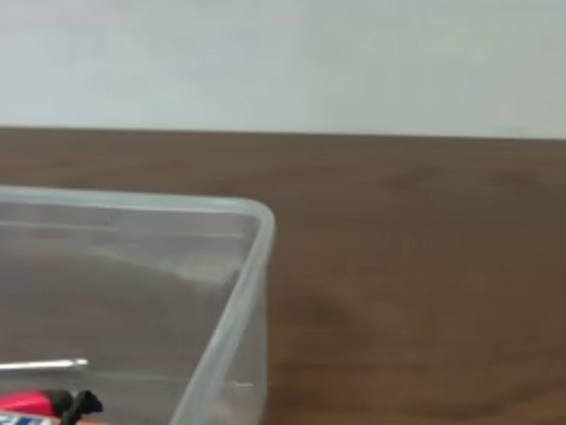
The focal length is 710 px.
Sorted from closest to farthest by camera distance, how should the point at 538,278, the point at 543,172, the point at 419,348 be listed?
1. the point at 419,348
2. the point at 538,278
3. the point at 543,172

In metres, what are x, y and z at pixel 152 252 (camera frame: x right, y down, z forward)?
(-0.054, 0.018, 0.325)

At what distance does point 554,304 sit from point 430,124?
253 millimetres

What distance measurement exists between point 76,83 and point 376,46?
251 mm

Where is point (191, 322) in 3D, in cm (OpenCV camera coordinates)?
(-4.0, 5.1, 34.3)

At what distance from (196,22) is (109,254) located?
12.34 inches

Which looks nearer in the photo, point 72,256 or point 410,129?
point 72,256

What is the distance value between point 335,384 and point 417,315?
71 millimetres

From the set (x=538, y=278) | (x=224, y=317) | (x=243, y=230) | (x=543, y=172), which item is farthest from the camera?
(x=543, y=172)

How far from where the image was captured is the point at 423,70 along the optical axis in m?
0.582

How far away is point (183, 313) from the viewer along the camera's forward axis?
341 millimetres

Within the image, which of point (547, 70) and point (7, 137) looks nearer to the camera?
point (547, 70)

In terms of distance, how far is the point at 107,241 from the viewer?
327 millimetres

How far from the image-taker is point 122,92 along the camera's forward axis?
635mm

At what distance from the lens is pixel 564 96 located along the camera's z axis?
0.571m

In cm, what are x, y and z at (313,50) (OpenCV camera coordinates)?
(2.8, -13.2, 58.9)

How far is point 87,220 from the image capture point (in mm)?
325

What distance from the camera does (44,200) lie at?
32.8 cm

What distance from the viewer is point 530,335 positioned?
1.206 ft

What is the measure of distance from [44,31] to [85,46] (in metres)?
0.032

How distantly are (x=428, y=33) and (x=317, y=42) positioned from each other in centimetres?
9.0

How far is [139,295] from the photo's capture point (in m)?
0.340

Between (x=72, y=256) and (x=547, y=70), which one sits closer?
(x=72, y=256)
